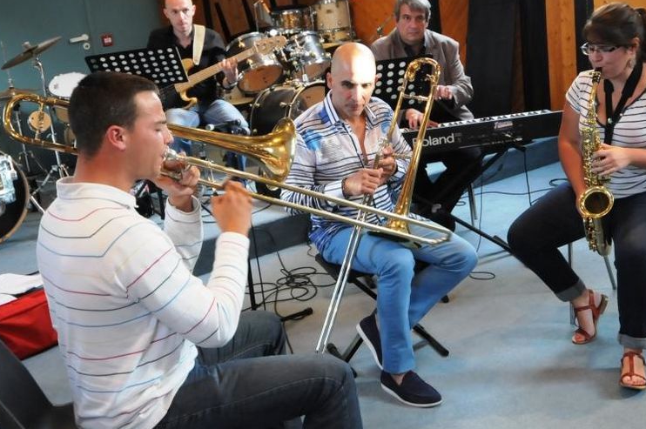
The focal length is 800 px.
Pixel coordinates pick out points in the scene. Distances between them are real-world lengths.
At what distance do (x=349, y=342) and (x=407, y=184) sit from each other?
2.97ft

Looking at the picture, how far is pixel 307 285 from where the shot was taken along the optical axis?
4.36m

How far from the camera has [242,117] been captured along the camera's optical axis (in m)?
5.63

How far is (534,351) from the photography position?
326 centimetres

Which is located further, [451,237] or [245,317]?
[451,237]

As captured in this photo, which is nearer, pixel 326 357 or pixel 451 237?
pixel 326 357

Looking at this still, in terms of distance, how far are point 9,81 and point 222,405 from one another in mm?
6635

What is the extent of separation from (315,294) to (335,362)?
2165 mm

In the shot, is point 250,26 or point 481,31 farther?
point 250,26

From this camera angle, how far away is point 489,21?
697cm

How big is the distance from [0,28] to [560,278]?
642 centimetres

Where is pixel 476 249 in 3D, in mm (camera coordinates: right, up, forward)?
(869, -197, 4506)

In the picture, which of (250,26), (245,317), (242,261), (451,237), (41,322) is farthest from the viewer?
(250,26)

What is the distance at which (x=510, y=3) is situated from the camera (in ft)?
22.4

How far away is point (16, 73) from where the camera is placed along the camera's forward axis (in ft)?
25.8

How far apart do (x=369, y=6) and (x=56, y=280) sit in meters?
7.22

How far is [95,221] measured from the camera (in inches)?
70.5

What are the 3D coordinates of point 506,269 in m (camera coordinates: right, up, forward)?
(0.96, -0.29, 4.19)

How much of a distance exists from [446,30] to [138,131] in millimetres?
6244

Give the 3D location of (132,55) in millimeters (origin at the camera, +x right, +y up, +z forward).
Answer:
(-1137, 955, 4850)

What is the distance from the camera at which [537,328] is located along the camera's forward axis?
346 centimetres

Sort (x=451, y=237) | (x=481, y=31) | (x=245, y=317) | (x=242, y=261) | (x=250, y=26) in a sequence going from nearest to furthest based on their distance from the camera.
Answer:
(x=242, y=261)
(x=245, y=317)
(x=451, y=237)
(x=481, y=31)
(x=250, y=26)

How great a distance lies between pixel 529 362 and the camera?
317 centimetres
